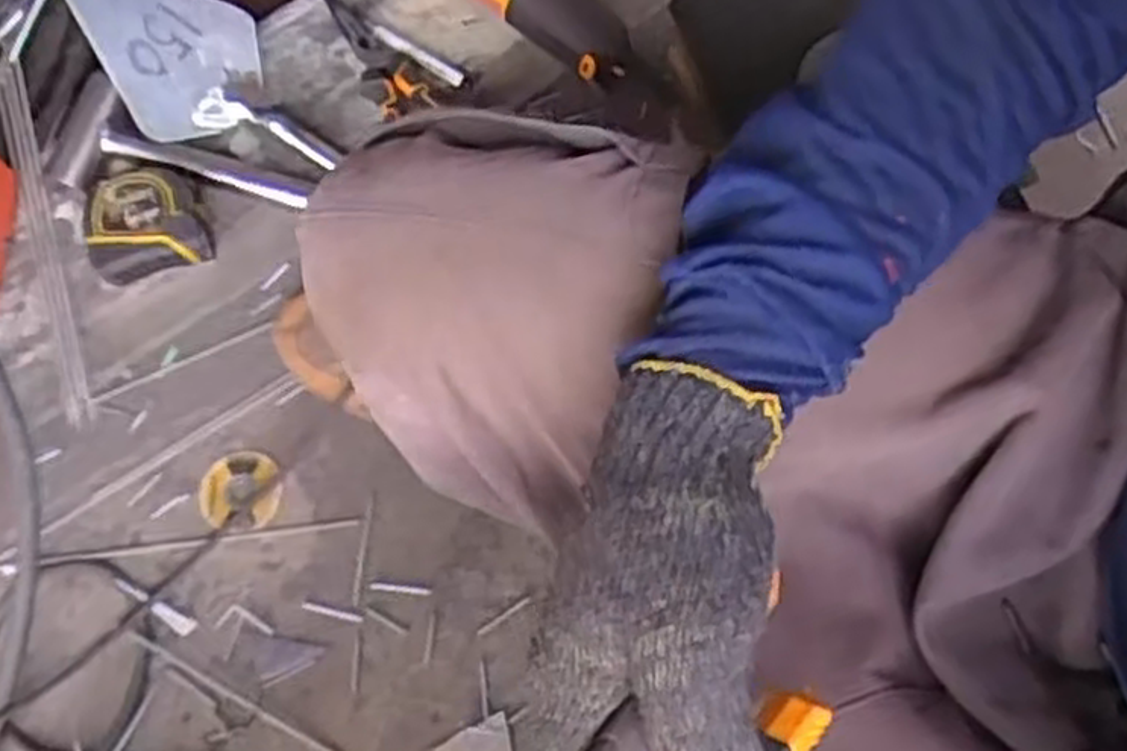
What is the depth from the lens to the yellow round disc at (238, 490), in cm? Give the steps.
Edges: (197, 490), (283, 490)
Real span across the view ≈ 6.7 cm
Span in the image = 283 - 197 = 86 px
Focal length ≈ 1100 px
Distance from the camera = focal length × real span / span in the image = 1100 × 6.7 / 86 = 85.7 cm
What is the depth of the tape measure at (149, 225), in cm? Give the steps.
Edges: (83, 230), (212, 230)
Real span across the view ≈ 9.5 cm
Span in the image = 212 - 83 = 129 px
Distance from the camera = focal length × real span / span in the image = 1100 × 9.5 / 129 = 81.0 cm
